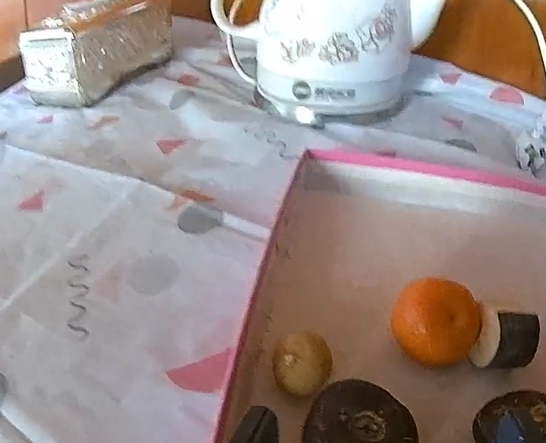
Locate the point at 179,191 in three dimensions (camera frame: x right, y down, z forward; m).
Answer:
(-0.067, -0.023, 0.317)

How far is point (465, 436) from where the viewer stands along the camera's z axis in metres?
0.161

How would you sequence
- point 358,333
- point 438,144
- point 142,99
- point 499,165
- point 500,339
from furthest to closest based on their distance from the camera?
1. point 142,99
2. point 438,144
3. point 499,165
4. point 358,333
5. point 500,339

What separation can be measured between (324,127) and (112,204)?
19.4 centimetres

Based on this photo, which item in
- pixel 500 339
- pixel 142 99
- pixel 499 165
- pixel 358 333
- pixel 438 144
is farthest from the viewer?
pixel 142 99

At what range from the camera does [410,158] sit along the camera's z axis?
33.7 centimetres

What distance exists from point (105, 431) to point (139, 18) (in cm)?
46.2

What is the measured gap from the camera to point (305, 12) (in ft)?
1.175

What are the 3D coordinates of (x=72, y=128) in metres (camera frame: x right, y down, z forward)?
(-0.206, -0.098, 0.420)

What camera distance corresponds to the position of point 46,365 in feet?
0.653

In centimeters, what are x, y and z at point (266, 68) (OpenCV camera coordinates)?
(-1.2, -14.4, 41.1)

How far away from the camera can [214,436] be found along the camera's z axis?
0.139 m

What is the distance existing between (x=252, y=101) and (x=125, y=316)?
0.280 m

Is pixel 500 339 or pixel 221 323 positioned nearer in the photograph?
pixel 500 339

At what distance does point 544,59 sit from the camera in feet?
1.068

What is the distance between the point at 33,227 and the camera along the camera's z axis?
29.4 cm

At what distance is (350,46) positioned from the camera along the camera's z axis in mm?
360

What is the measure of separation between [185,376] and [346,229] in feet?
0.439

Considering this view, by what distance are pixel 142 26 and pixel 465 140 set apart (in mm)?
390

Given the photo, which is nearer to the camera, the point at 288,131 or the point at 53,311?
the point at 53,311

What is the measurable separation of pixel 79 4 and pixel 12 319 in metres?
0.401

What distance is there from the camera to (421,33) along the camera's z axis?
1.271 ft
